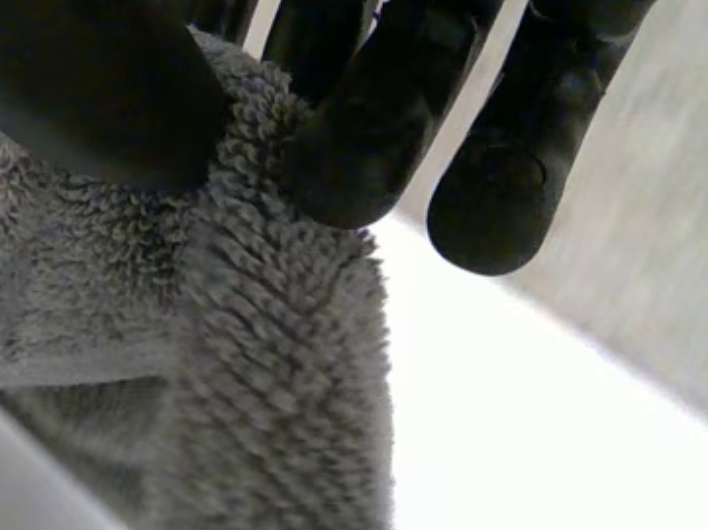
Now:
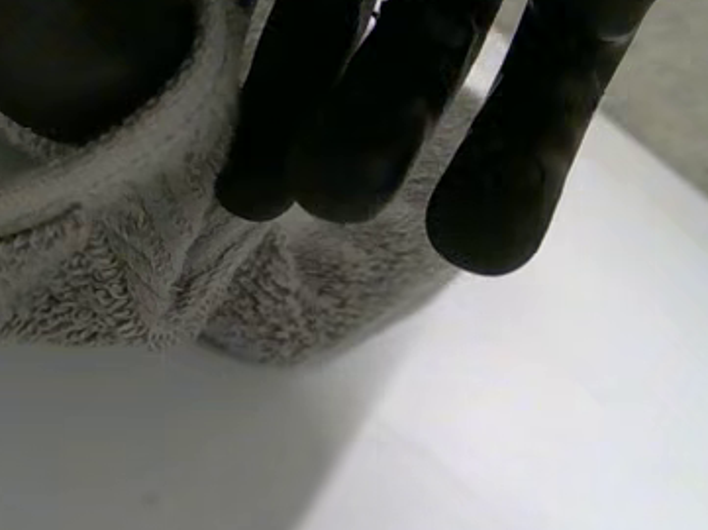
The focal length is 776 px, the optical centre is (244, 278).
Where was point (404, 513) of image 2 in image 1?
out of view
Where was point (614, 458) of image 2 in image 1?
out of view
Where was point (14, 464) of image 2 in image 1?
out of view
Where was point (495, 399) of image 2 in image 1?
out of view
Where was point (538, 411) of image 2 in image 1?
out of view
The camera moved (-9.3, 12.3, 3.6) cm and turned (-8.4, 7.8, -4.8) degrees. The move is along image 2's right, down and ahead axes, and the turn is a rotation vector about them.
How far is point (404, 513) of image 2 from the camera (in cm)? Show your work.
Match in image 1: out of view, so can't triangulate
Estimated depth ≈ 17.2 cm
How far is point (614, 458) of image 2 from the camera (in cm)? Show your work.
Match in image 1: out of view, so can't triangulate
Estimated depth ≈ 23.7 cm
